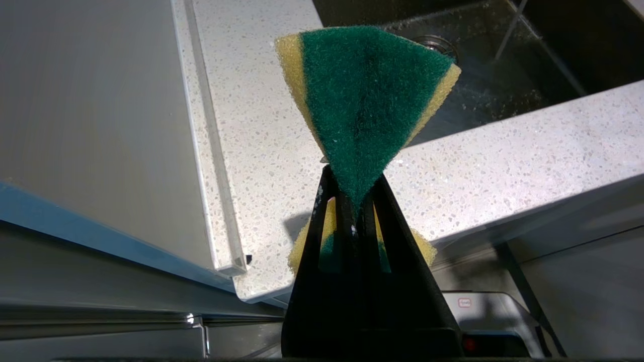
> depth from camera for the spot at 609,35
Its depth is about 21.5 inches.
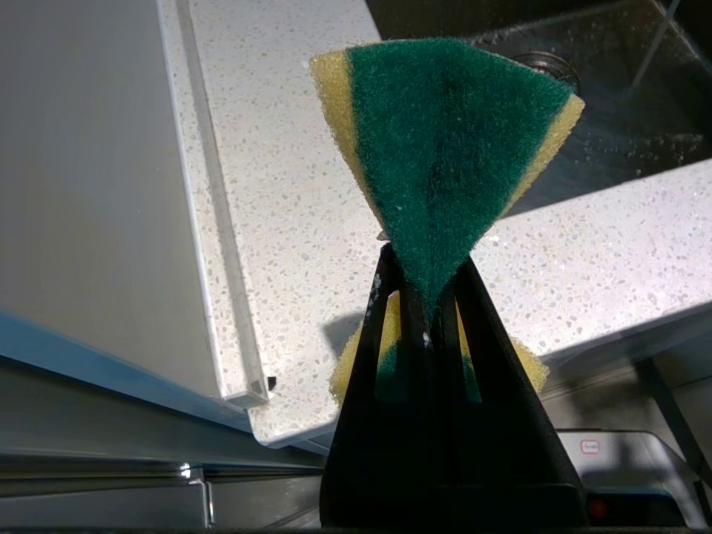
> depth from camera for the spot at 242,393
Its depth is about 10.2 inches.
